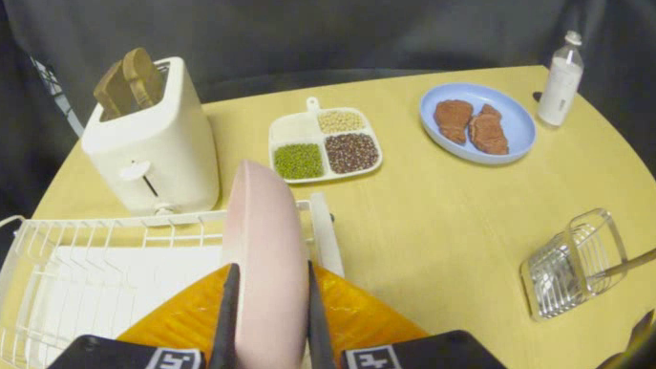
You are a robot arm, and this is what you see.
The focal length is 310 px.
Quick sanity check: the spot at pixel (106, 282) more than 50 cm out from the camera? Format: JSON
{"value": false}
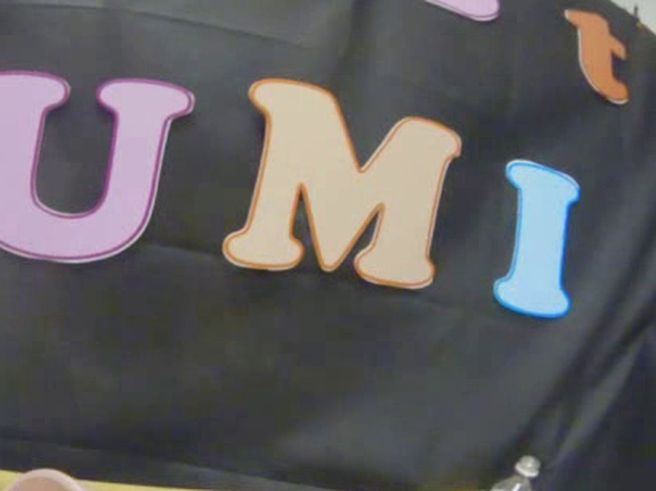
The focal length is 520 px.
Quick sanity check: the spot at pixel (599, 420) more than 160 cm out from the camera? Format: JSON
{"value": false}
